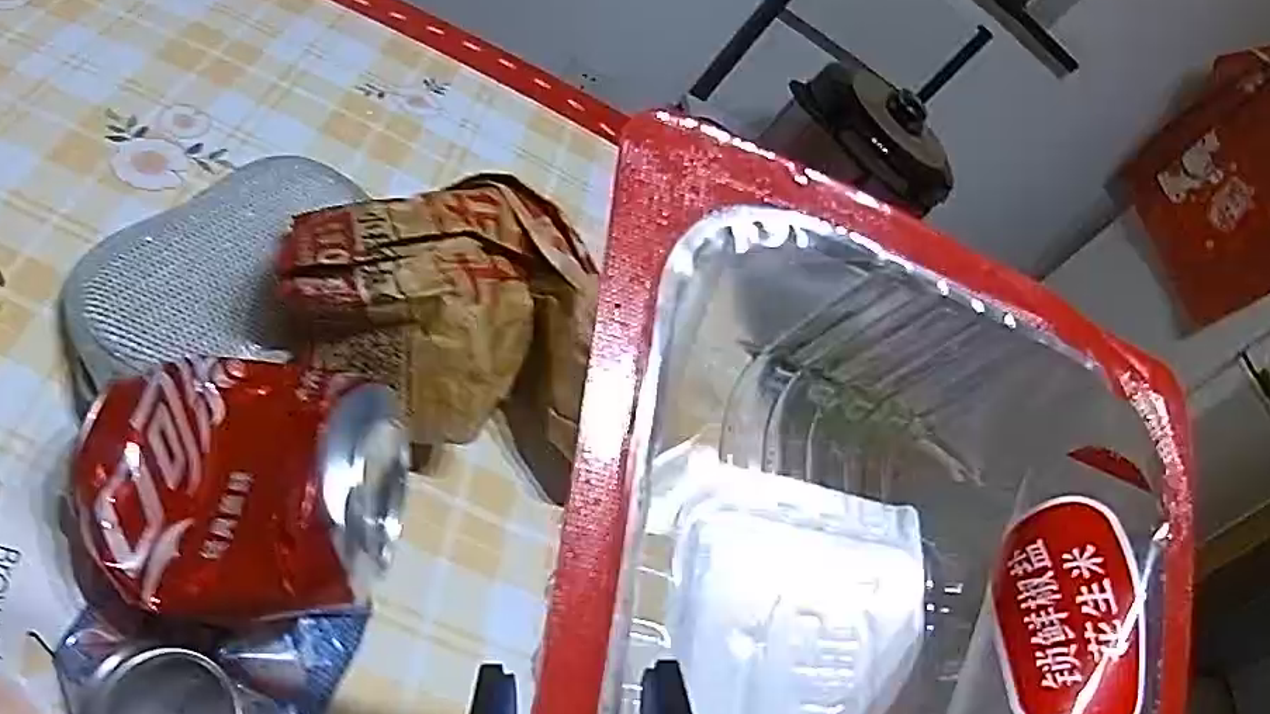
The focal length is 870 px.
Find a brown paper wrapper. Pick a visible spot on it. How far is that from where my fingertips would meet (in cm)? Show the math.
Where the fingertips would meet: pixel (574, 707), depth ~ 13.1 cm
Brown paper wrapper: pixel (462, 300), depth ~ 30.7 cm
Ahead = object depth - fingertip depth = 30.7 - 13.1 = 17.6 cm
Right of the fingertips ~ -4.1 cm
Down from the fingertips ~ -10.0 cm
Straight-line distance = sqrt(ahead**2 + right**2 + down**2) = sqrt(17.6**2 + (-4.1)**2 + (-10.0)**2) = 20.7 cm
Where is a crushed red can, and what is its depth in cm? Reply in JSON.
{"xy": [235, 489], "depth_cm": 24.6}
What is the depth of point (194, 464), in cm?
24.9
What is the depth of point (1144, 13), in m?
1.169
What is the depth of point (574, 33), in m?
1.324
